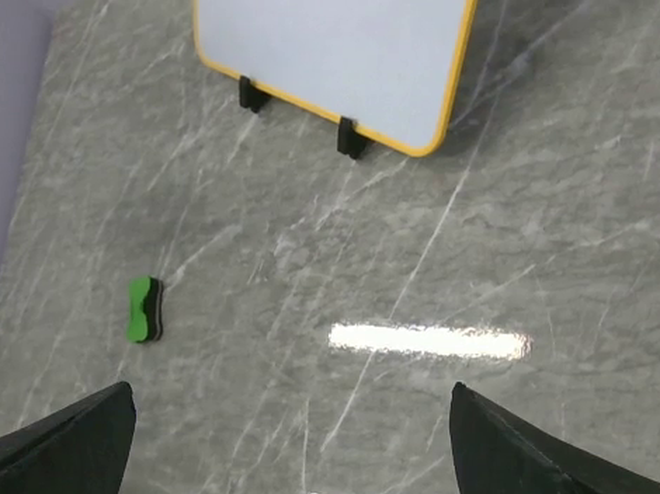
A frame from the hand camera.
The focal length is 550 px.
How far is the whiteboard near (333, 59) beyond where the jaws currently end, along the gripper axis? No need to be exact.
The gripper's remaining advance to be level with the whiteboard near (333, 59) is 16 in.

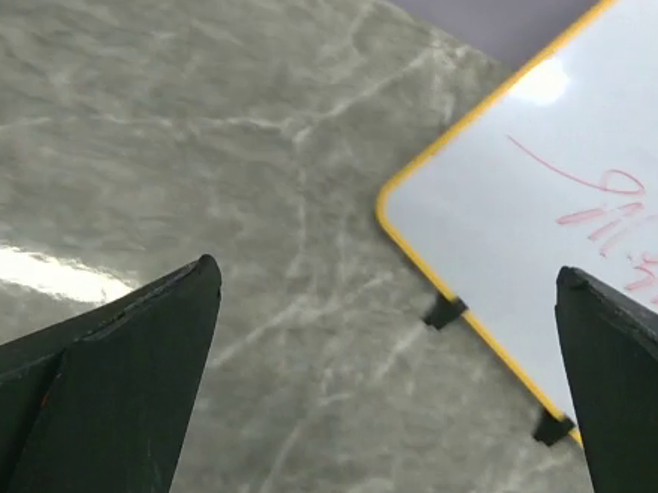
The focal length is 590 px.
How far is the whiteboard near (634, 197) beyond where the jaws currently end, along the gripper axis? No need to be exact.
The gripper's remaining advance to be level with the whiteboard near (634, 197) is 9 in.

